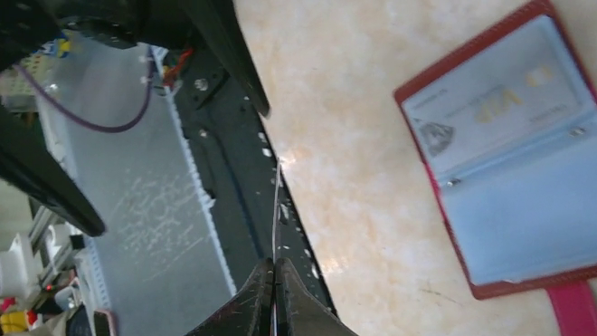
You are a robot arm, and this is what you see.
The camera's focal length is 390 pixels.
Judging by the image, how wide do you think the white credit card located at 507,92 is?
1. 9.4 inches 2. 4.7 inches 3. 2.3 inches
3
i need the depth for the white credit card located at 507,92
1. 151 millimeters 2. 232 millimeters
2
